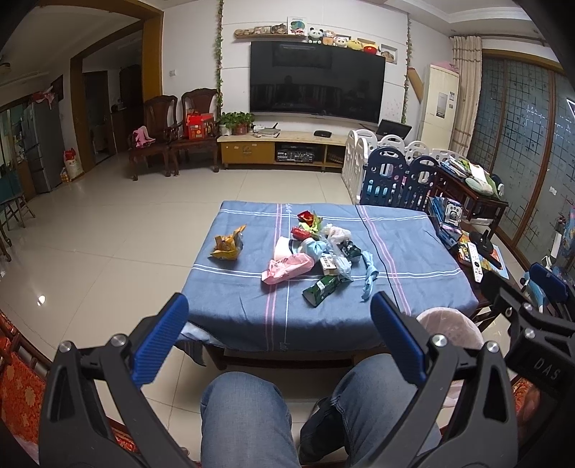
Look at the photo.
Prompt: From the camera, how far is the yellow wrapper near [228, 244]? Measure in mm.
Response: 596 mm.

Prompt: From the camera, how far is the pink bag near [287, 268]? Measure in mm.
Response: 549 mm.

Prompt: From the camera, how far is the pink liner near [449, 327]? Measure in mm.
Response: 452 mm.

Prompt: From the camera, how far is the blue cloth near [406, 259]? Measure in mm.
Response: 633 mm.

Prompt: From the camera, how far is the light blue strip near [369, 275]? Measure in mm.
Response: 560 mm.

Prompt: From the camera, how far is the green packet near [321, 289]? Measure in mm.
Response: 505 mm.

